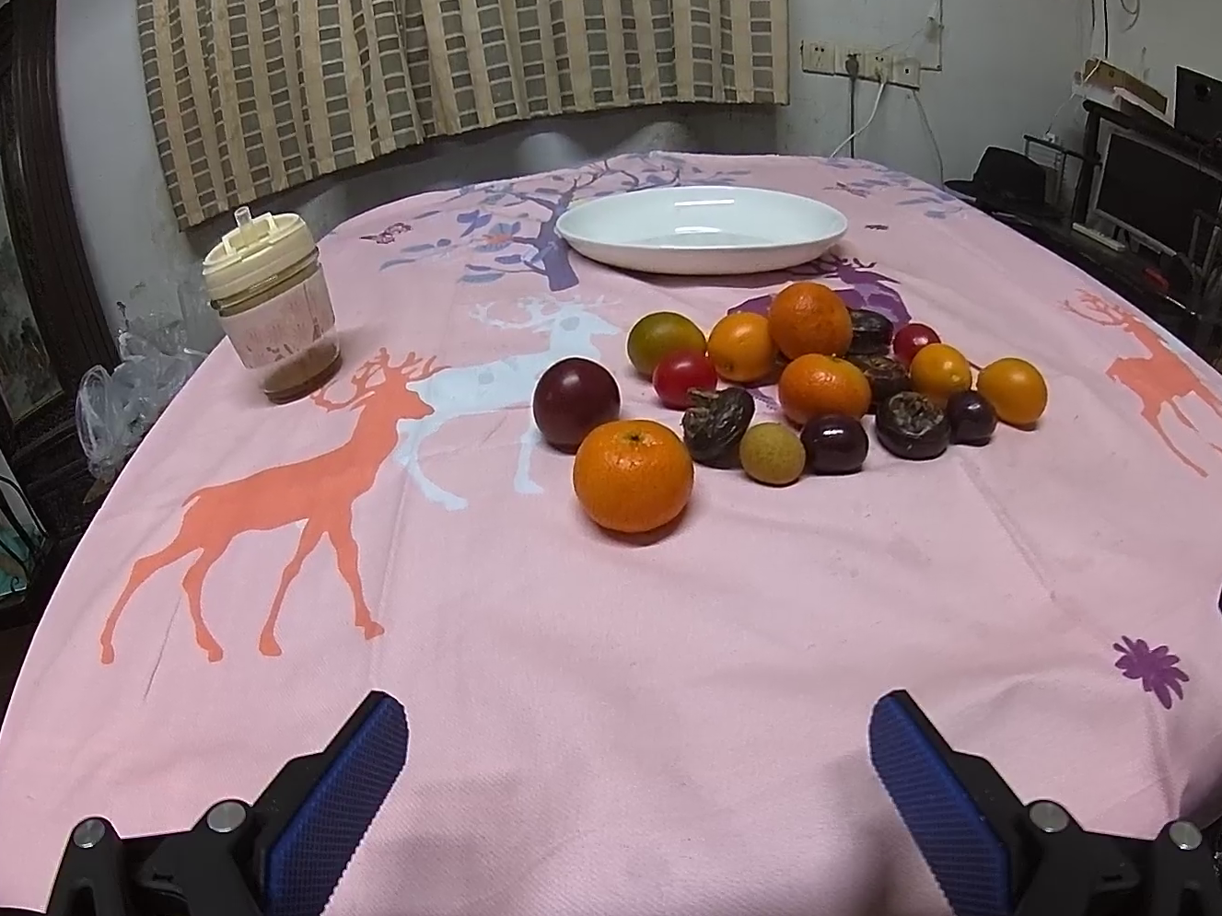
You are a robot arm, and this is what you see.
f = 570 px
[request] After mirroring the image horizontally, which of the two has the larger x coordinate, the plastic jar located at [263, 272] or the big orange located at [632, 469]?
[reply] The plastic jar
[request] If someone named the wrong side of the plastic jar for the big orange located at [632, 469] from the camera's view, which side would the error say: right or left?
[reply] Left
